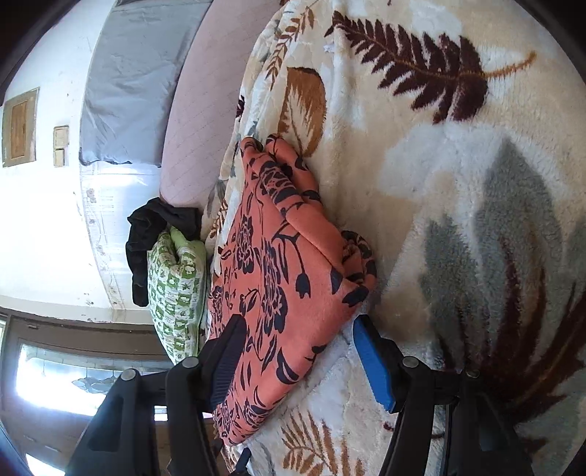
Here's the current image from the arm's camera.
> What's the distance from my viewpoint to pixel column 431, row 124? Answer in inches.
3
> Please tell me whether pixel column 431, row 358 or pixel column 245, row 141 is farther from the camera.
pixel column 245, row 141
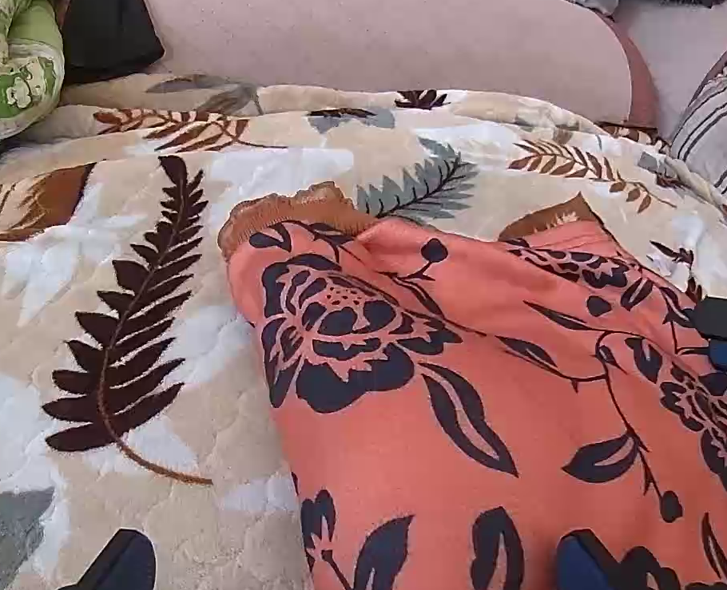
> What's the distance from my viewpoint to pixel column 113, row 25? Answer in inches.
15
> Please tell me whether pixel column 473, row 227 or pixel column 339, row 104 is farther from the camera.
pixel column 339, row 104
